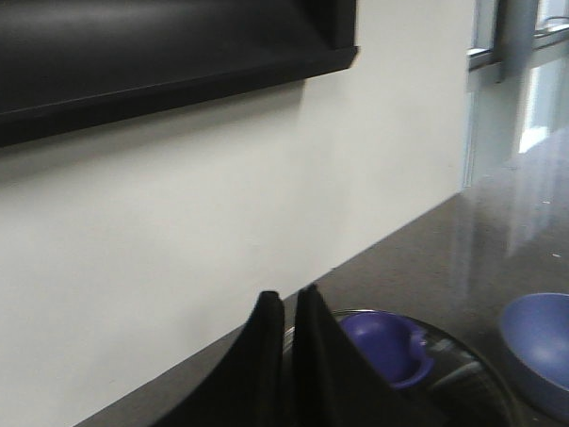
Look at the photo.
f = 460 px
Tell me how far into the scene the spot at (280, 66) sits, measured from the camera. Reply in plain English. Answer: Estimated at 16.5 in.
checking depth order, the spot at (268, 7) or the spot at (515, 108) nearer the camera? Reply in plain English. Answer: The spot at (268, 7) sits closer.
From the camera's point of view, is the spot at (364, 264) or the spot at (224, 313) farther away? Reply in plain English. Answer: The more distant is the spot at (364, 264).
